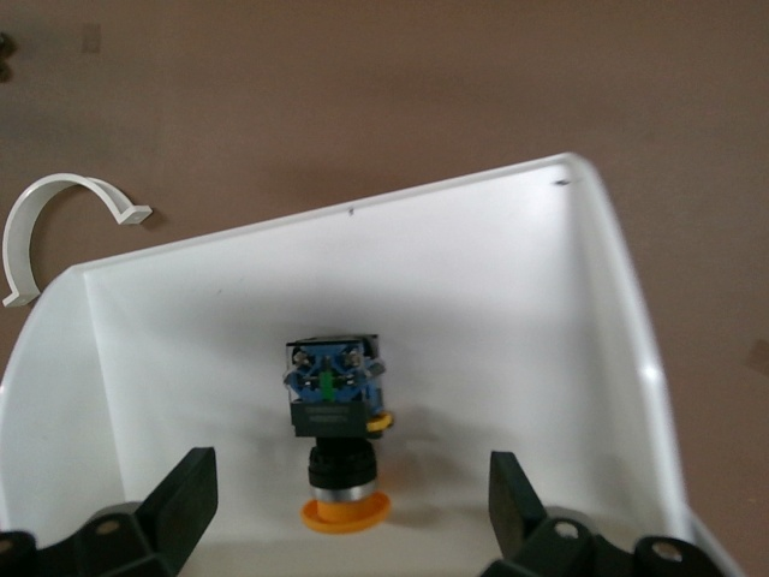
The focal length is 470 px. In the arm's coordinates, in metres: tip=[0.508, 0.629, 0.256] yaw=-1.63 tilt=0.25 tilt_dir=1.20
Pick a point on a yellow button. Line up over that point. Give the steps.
Yellow button: pixel (337, 421)
Going straight down, the gripper lands at: (379, 429)
Gap right in the image ≈ -0.017 m
Gap up in the image ≈ 0.004 m
Image right, in the arm's axes = (cos(yaw), sin(yaw)) = (cos(-1.63), sin(-1.63)) = (-0.059, -0.998)
Image up, in the arm's axes = (-sin(yaw), cos(yaw)) = (0.998, -0.059)
Move = gap right × image right + gap up × image up = -0.017 × (-0.059, -0.998) + 0.004 × (0.998, -0.059) = (0.005, 0.017) m
New position = tip + move = (0.508, 0.629) + (0.005, 0.017) = (0.513, 0.646) m
Length of the move = √(0.005² + 0.017²) = 0.018 m
Already lined up (within 0.02 m)? 0.018 < 0.02, so yes
